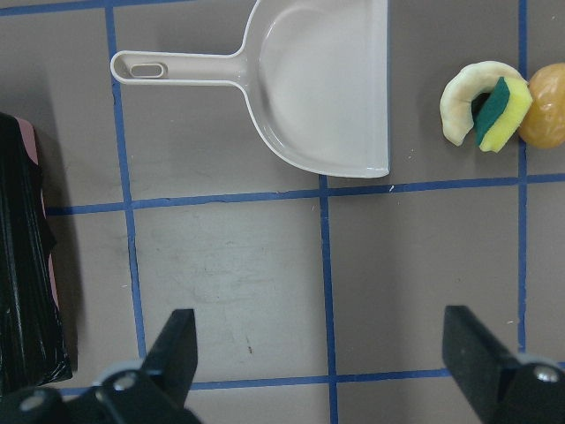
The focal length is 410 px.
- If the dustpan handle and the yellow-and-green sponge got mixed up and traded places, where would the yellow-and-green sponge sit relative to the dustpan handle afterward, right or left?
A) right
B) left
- B
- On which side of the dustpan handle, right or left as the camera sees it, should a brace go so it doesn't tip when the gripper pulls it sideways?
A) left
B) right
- B
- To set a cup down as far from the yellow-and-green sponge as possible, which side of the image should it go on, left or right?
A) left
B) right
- A
